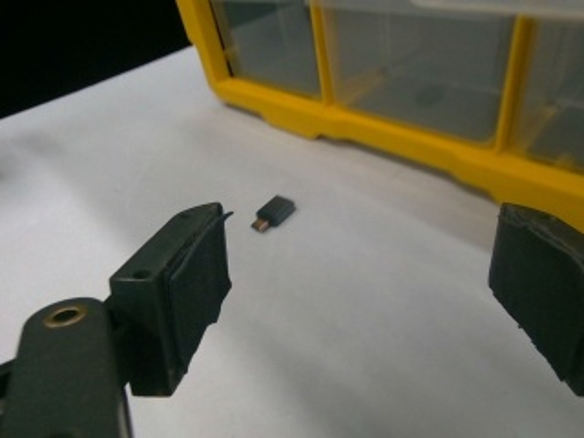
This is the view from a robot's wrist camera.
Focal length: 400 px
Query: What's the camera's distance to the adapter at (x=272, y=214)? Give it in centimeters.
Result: 22.5cm.
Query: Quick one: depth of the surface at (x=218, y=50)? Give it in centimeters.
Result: 33.4cm.
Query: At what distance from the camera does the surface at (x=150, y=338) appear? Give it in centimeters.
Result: 7.2cm.
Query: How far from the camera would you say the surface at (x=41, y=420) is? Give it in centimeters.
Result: 5.0cm.
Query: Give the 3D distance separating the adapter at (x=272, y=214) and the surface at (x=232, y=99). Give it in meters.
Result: 0.156m.
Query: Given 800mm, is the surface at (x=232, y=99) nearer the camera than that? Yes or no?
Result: Yes.
